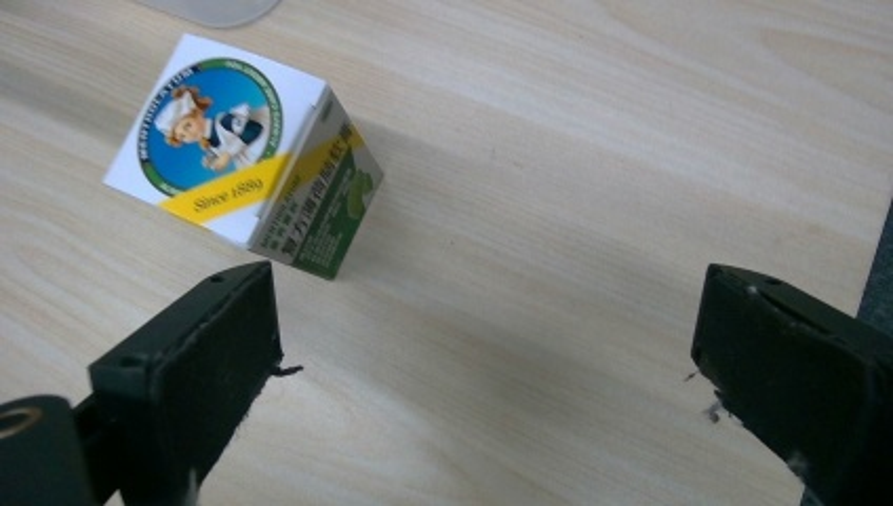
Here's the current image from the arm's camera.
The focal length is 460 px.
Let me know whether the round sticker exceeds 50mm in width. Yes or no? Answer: no
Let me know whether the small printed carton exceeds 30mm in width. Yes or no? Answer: yes
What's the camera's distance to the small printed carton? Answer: approximately 112mm
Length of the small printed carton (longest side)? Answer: approximately 74mm
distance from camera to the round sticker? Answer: approximately 114mm
